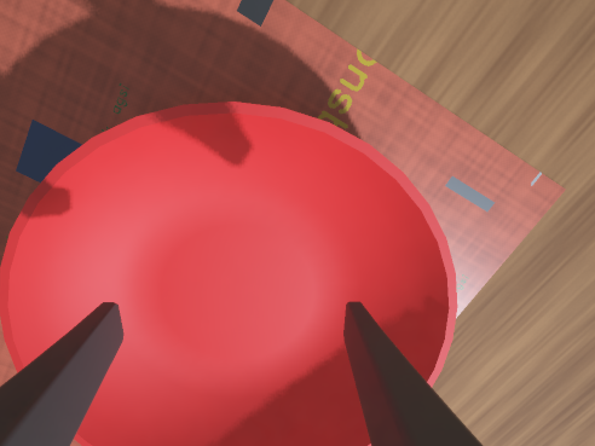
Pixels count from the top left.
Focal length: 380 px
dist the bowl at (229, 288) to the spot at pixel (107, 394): 0.068 meters
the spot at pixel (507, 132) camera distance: 0.153 meters
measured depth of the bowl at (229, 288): 0.157 meters
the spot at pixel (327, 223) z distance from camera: 0.149 meters
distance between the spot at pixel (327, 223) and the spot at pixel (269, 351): 0.067 meters
